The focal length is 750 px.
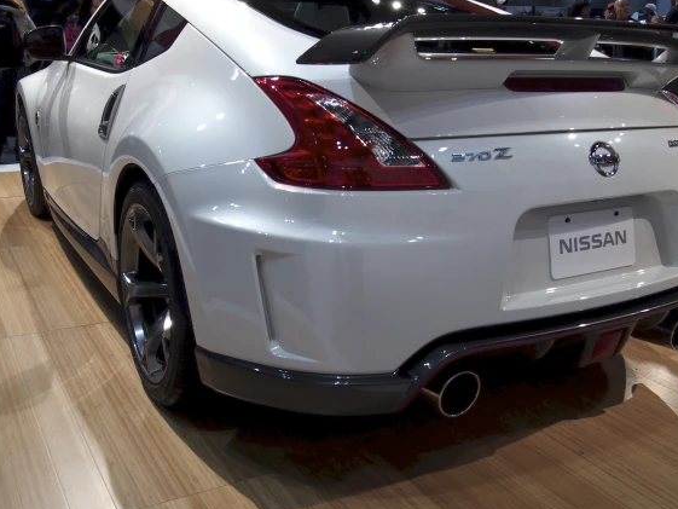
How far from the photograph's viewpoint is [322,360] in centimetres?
157

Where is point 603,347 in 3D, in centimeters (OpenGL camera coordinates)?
(67, -24, -187)

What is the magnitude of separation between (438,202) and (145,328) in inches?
43.9

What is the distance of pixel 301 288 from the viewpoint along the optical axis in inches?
60.3

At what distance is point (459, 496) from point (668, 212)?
34.3 inches

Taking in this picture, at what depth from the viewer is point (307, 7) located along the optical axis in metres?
2.12

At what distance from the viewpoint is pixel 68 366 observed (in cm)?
241

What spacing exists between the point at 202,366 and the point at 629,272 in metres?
1.06

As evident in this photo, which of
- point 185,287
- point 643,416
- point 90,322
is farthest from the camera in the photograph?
point 90,322

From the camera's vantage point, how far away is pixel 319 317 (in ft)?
5.02

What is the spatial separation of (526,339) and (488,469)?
0.44 metres

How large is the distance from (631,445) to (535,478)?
1.14ft

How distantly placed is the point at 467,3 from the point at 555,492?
1615 millimetres

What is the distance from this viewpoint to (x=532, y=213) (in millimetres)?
1641

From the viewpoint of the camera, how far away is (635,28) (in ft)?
5.55

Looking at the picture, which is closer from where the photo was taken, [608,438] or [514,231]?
[514,231]

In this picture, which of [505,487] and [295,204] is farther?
[505,487]

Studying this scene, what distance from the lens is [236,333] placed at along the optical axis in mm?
1673

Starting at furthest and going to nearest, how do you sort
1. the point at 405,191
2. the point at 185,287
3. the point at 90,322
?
the point at 90,322 > the point at 185,287 > the point at 405,191

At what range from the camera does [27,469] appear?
6.12 ft

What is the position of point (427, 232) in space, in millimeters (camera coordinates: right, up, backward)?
(179, 44, -1513)

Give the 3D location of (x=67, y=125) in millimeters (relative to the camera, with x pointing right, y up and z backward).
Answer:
(-991, 471, -2771)

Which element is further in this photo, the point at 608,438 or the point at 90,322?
the point at 90,322
